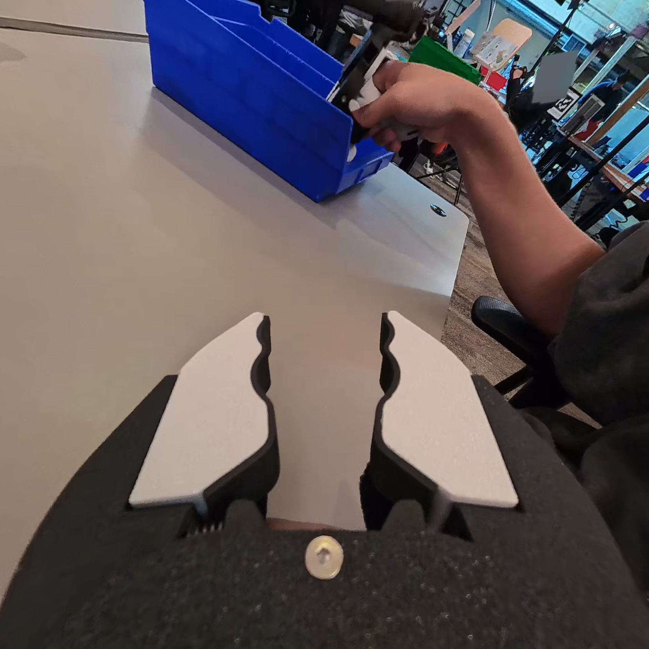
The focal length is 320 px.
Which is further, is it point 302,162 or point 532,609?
point 302,162

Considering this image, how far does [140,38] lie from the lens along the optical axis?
1.650ft

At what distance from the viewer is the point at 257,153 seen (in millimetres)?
403

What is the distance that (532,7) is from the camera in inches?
188.59

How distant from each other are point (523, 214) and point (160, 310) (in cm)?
35.3

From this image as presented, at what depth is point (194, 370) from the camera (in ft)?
0.307

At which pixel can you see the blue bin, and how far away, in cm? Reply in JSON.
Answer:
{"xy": [246, 85], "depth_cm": 35.9}

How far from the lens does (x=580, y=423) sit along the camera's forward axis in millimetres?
328

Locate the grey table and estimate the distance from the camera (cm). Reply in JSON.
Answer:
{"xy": [75, 206], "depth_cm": 24.5}

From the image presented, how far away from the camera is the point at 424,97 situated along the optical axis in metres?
0.331

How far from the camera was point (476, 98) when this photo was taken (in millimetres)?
321

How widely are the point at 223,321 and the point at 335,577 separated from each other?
20.5 cm

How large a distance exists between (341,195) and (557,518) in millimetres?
450

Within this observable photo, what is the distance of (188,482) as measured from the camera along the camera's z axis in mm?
63

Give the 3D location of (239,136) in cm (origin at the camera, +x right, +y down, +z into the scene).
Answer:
(-10.4, -23.0, 40.2)

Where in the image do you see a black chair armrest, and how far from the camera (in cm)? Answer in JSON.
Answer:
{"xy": [502, 324], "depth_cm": 39.3}

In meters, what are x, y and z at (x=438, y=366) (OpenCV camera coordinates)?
(0.034, 0.013, 0.094)

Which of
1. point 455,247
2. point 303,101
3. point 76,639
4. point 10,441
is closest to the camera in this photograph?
point 76,639

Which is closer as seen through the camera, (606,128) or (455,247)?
(455,247)

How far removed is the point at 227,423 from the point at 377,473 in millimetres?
38
